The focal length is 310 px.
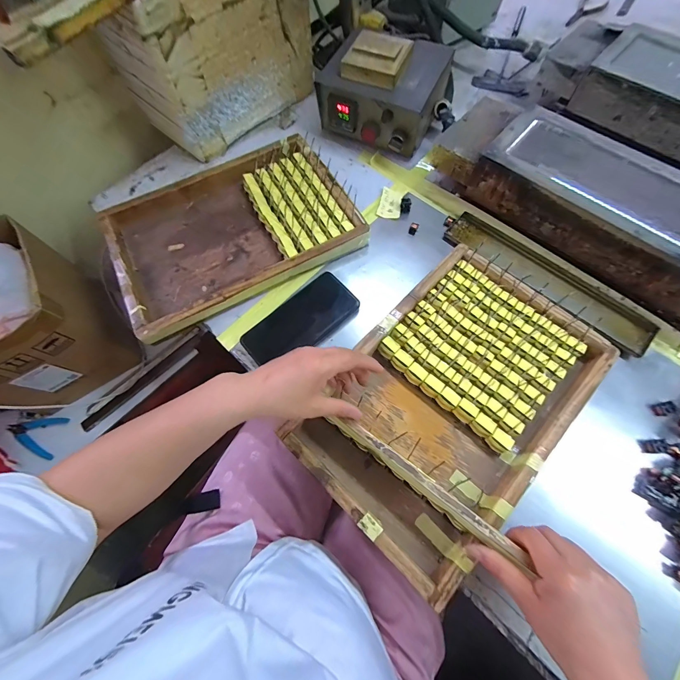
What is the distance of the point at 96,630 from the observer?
19.0cm

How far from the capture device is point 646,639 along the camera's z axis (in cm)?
31.8

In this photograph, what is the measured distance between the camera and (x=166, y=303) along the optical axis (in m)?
0.46

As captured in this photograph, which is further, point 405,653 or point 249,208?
point 249,208

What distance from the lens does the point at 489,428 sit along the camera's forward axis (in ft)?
1.17

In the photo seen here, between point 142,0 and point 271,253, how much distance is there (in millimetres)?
312

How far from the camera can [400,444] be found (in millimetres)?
374

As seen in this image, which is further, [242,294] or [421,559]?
[242,294]

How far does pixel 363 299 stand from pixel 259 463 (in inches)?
10.93

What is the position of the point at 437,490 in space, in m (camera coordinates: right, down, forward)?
(0.095, 0.146, 0.302)

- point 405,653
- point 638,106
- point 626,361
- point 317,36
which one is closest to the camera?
point 405,653

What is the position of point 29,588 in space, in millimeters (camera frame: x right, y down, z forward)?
(-185, 148, 186)

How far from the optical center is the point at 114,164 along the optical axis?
658 mm

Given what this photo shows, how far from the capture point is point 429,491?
0.30 m

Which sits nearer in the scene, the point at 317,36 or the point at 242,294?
the point at 242,294

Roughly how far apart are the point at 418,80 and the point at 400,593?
0.70m

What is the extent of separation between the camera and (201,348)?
0.69m

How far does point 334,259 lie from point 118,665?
441mm

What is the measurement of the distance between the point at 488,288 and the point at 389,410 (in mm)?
212

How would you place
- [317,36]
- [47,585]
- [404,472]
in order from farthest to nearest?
[317,36] → [404,472] → [47,585]

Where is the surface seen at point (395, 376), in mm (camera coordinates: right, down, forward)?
(72, 46, 402)

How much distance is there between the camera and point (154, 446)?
28.5 cm

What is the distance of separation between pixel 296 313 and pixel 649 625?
51.5 centimetres
